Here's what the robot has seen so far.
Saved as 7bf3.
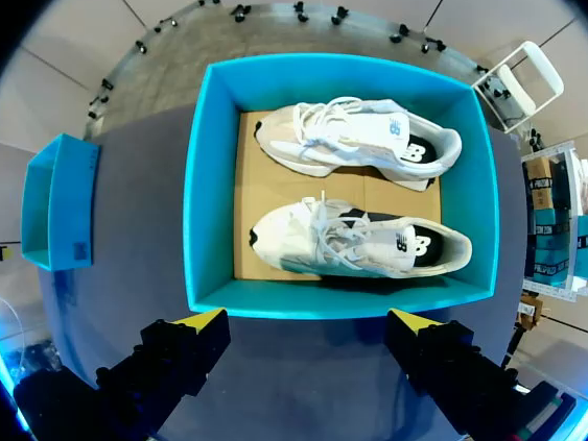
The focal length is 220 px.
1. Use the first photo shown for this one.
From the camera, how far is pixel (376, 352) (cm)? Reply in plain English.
The camera sees pixel (376, 352) at a depth of 32.4 centimeters.
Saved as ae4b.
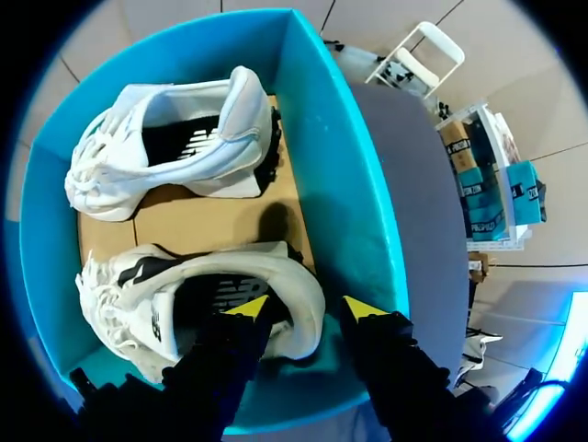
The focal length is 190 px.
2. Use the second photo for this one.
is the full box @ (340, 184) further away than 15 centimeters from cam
no
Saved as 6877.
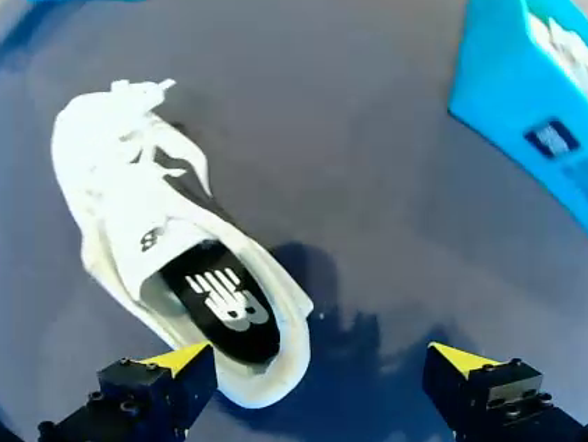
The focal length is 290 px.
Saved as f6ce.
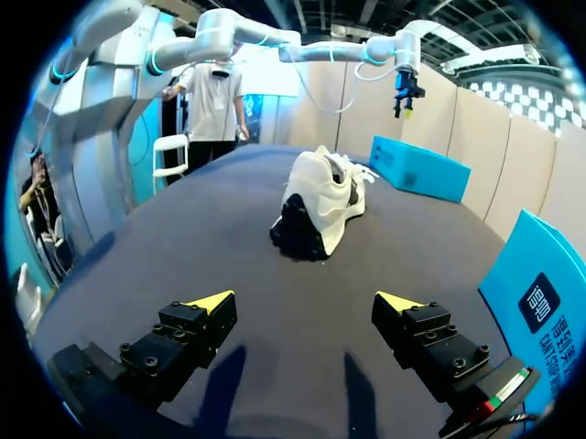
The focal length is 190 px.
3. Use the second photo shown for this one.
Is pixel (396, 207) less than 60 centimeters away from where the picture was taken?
yes
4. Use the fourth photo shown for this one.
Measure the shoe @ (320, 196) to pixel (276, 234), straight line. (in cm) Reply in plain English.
The estimated distance from pixel (276, 234) to the shoe @ (320, 196) is 8.3 centimeters.
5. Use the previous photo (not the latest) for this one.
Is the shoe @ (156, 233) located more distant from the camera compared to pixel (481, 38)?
no
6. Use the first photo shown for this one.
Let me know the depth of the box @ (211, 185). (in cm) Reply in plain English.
The distance from the camera to the box @ (211, 185) is 26.0 centimeters.
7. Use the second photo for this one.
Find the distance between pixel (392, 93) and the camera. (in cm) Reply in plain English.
Looking through the camera, pixel (392, 93) is about 27.8 centimeters away.
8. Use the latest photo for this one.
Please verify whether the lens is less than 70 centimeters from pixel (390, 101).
no
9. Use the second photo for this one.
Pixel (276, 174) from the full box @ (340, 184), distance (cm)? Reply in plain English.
The full box @ (340, 184) lies at a distance from pixel (276, 174) of about 11.5 centimeters.
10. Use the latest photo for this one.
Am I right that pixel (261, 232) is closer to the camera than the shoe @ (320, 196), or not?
no
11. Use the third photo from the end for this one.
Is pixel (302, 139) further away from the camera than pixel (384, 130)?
no
